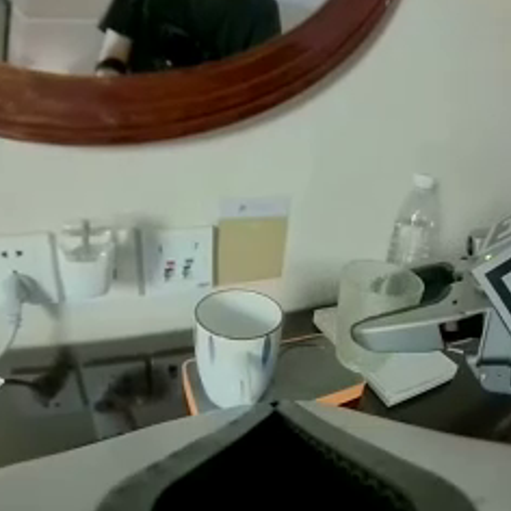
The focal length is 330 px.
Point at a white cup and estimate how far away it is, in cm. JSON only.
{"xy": [234, 321], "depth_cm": 30.6}
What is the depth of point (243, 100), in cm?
34.8
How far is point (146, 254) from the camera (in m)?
0.378
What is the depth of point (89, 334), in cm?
37.8
